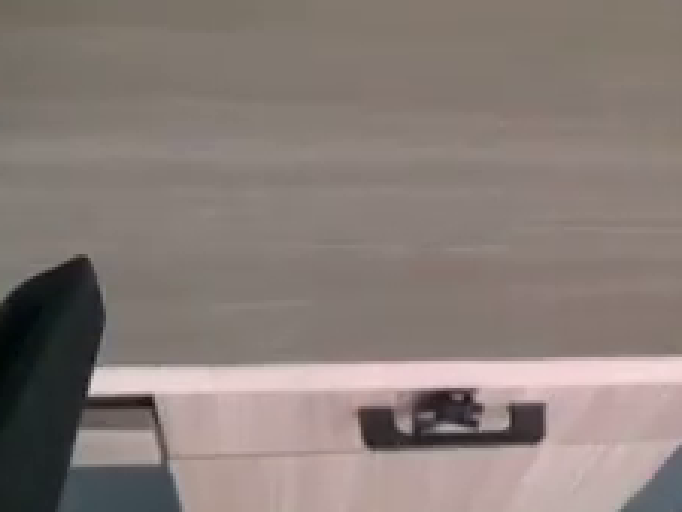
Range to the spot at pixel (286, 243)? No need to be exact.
52 cm
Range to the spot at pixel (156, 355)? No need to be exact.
48 cm
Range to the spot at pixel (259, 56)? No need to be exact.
59 cm
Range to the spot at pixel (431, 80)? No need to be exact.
60 cm
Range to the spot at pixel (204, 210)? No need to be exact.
53 cm
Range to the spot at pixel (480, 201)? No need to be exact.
55 cm
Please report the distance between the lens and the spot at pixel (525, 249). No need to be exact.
54 cm
